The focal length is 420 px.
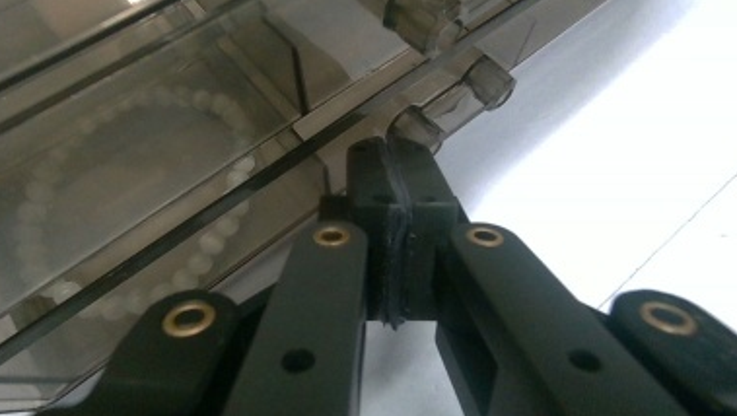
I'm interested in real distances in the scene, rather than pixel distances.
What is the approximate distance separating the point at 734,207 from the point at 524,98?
0.209 ft

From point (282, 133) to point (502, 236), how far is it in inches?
1.81

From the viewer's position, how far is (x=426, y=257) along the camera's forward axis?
0.281 ft

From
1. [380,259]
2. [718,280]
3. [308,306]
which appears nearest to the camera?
[308,306]

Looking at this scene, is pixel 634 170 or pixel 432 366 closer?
pixel 432 366

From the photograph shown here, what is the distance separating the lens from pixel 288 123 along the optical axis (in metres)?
0.080

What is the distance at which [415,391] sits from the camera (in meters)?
0.097

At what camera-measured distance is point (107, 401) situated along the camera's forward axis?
48mm

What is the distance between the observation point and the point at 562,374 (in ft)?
0.169

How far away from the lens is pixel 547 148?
124 millimetres

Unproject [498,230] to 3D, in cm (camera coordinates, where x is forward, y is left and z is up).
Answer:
(8.1, -2.5, -0.4)

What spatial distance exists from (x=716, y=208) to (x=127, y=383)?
0.144 metres

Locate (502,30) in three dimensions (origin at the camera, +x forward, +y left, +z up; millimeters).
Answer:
(107, -33, 45)

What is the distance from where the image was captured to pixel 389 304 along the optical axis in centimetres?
8.9

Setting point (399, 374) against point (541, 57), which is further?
point (541, 57)

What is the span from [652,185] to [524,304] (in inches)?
3.30

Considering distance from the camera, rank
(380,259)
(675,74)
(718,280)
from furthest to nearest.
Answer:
(675,74), (718,280), (380,259)

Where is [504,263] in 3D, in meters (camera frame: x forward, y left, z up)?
(0.072, -0.023, -0.009)

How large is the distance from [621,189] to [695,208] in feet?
0.065

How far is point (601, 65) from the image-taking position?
13.7 cm

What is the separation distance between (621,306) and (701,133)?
0.312ft

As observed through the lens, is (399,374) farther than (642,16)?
No

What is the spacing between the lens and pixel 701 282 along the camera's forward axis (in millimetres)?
109
